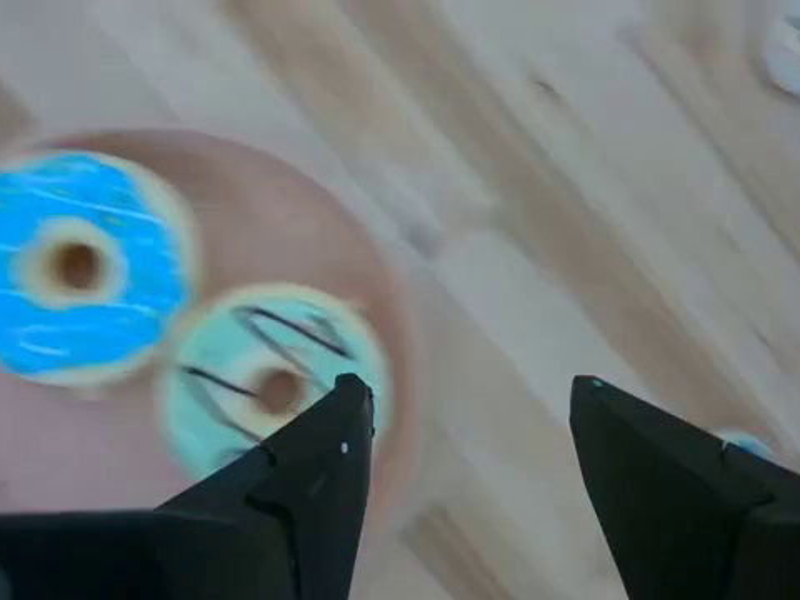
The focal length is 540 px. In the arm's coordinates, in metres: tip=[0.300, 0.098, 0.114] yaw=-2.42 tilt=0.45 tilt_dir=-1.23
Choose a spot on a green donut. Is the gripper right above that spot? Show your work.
Green donut: at (274, 387)
Where the gripper would land: (399, 362)
Gap right in the picture ≈ -0.048 m
Gap up in the picture ≈ -0.007 m
Picture right, in the arm's axes = (cos(yaw), sin(yaw)) = (cos(-2.42), sin(-2.42)) = (-0.751, -0.661)
Picture up, in the arm's axes = (-sin(yaw), cos(yaw)) = (0.661, -0.751)
Move = gap right · picture right + gap up · picture up = -0.048 · (-0.751, -0.661) + (-0.007) · (0.661, -0.751) = (0.031, 0.037) m
New position = tip + move = (0.300, 0.098) + (0.031, 0.037) = (0.331, 0.135) m
Length of the move = √(0.031² + 0.037²) = 0.048 m
Lined up (within 0.02 m)? 0.048 ≥ 0.02, so no
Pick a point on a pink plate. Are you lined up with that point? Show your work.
Pink plate: at (372, 275)
Where the gripper would land: (399, 362)
Gap right in the picture ≈ -0.012 m
Gap up in the picture ≈ 0.037 m
Picture right, in the arm's axes = (cos(yaw), sin(yaw)) = (cos(-2.42), sin(-2.42)) = (-0.751, -0.661)
Picture up, in the arm's axes = (-sin(yaw), cos(yaw)) = (0.661, -0.751)
Move = gap right · picture right + gap up · picture up = -0.012 · (-0.751, -0.661) + 0.037 · (0.661, -0.751) = (0.033, -0.020) m
New position = tip + move = (0.300, 0.098) + (0.033, -0.020) = (0.333, 0.078) m
Length of the move = √(0.033² + (-0.020)²) = 0.039 m
Lined up (within 0.02 m)? 0.039 ≥ 0.02, so no
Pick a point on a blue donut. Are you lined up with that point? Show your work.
Blue donut: at (67, 269)
Where the gripper would land: (399, 362)
Gap right in the picture ≈ -0.118 m
Gap up in the picture ≈ 0.033 m
Picture right, in the arm's axes = (cos(yaw), sin(yaw)) = (cos(-2.42), sin(-2.42)) = (-0.751, -0.661)
Picture up, in the arm's axes = (-sin(yaw), cos(yaw)) = (0.661, -0.751)
Move = gap right · picture right + gap up · picture up = -0.118 · (-0.751, -0.661) + 0.033 · (0.661, -0.751) = (0.110, 0.053) m
New position = tip + move = (0.300, 0.098) + (0.110, 0.053) = (0.410, 0.151) m
Length of the move = √(0.110² + 0.053²) = 0.122 m
Lined up (within 0.02 m)? 0.122 ≥ 0.02, so no
